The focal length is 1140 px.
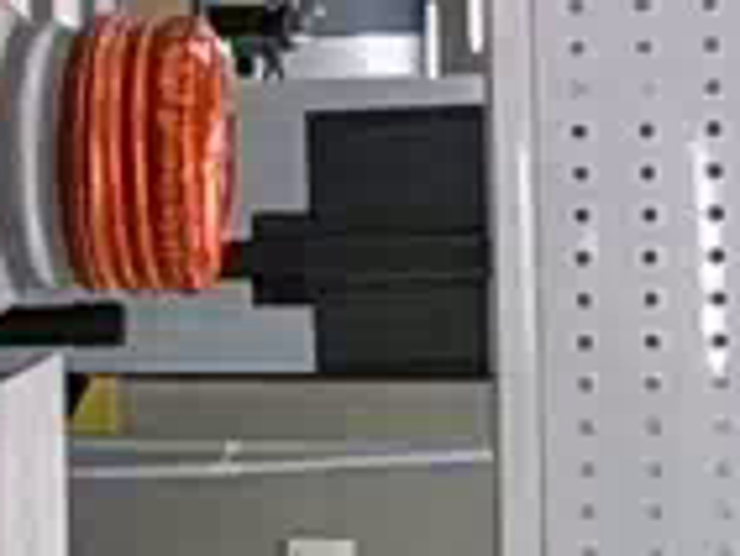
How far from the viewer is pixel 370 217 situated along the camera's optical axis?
4.606 feet

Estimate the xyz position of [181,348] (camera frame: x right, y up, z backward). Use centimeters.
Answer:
(-35.9, -13.2, -213.5)

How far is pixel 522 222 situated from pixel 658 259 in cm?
5.2

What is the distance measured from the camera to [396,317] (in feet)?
4.63

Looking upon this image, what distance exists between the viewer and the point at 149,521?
2097 millimetres

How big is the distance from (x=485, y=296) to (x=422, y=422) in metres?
0.75

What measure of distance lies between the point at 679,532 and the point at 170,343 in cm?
174.6

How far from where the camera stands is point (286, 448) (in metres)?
2.10

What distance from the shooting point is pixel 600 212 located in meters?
0.45

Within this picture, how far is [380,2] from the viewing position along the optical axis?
323.45 inches

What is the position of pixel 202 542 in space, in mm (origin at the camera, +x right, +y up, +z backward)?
(-311, -478, -2099)

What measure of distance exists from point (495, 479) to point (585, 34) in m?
0.17

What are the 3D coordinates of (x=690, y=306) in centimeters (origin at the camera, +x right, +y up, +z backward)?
(11.8, -0.9, -45.2)

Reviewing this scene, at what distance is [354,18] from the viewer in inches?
324.14

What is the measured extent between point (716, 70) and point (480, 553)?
174.0cm

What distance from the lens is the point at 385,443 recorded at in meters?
2.10

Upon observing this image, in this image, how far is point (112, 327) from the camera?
1608 mm
